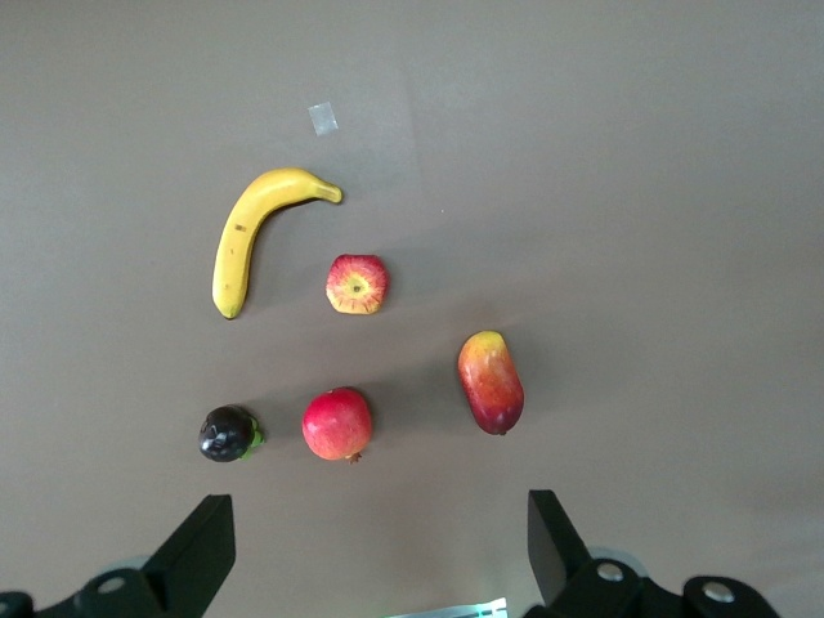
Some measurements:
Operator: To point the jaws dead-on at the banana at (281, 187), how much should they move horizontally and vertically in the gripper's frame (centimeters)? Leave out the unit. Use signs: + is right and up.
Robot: [-13.0, 16.2]
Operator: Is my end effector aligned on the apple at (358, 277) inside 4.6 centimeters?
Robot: No
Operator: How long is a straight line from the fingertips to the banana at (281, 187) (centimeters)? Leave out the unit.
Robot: 42.2
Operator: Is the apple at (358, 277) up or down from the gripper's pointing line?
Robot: up
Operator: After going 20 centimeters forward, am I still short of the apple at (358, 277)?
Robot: Yes
